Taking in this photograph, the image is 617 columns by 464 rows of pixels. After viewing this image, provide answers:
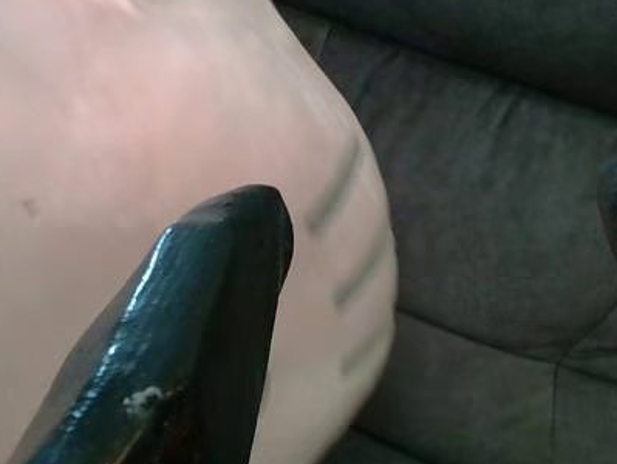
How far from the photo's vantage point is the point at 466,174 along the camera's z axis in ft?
1.504

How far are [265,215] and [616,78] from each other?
1.308ft

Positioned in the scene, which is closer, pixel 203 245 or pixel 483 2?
pixel 203 245

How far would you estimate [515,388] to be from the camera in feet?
1.558

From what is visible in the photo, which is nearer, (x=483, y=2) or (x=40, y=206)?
(x=40, y=206)

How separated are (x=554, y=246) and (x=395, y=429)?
0.646 feet

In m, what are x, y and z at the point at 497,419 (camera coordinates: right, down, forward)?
(0.147, 0.145, 0.481)

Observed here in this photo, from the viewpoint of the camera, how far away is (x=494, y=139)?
451 mm

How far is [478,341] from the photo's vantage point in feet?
1.574

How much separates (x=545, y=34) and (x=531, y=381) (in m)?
0.257

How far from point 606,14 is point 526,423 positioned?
0.996 ft

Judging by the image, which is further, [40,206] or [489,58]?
[489,58]

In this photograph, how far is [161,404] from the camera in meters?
0.057

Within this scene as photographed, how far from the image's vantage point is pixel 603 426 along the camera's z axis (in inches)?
18.23

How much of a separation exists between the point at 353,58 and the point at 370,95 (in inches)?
1.30

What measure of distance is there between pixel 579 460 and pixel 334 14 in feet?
1.286

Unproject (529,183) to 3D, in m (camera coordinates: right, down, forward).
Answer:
(0.163, -0.036, 0.446)

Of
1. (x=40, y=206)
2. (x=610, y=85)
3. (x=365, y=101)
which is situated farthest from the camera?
(x=365, y=101)

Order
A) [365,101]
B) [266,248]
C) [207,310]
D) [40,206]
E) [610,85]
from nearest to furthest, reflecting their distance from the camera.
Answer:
1. [207,310]
2. [266,248]
3. [40,206]
4. [610,85]
5. [365,101]

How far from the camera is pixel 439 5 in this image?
431mm

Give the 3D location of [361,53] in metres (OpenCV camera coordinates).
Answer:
(0.042, -0.141, 0.479)

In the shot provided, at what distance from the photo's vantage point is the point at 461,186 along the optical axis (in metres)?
0.460

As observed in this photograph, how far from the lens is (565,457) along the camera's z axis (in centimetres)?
47.3
